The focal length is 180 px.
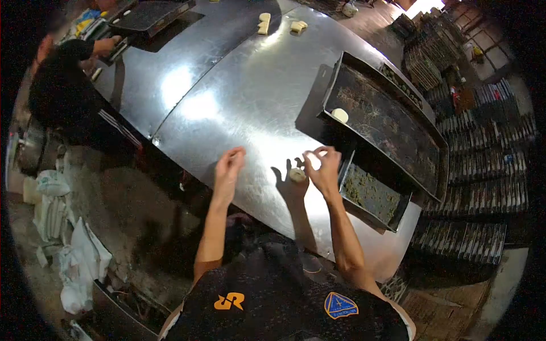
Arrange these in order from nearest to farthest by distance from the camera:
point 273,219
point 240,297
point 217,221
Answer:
point 240,297 < point 217,221 < point 273,219

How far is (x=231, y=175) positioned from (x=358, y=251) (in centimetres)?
37.5

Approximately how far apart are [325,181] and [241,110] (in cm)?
38.0

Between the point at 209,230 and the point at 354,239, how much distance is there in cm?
36.7

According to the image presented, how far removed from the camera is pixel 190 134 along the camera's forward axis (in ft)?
1.81

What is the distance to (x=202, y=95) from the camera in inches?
22.65

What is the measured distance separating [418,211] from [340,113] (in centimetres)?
67.1

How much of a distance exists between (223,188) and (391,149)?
0.64 meters

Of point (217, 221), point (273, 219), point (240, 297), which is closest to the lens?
point (240, 297)

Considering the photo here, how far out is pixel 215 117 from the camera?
0.57 m

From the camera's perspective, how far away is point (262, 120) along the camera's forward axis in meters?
0.59

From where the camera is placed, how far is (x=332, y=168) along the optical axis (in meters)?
0.45

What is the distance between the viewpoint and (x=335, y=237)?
418 mm

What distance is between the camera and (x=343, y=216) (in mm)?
415

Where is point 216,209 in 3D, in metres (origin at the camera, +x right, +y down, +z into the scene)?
(-0.137, 0.082, 0.394)

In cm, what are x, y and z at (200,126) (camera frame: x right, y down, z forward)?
(-25.9, -16.8, 55.9)

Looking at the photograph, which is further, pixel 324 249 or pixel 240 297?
pixel 324 249

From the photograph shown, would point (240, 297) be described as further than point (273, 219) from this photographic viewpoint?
No

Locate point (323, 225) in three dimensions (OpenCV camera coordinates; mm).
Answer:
(179, 184, 593)

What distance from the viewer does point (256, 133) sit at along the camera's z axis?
584 millimetres

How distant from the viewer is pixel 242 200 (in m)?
0.55

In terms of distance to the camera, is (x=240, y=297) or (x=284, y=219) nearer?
(x=240, y=297)

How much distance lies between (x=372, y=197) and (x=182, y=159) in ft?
2.39
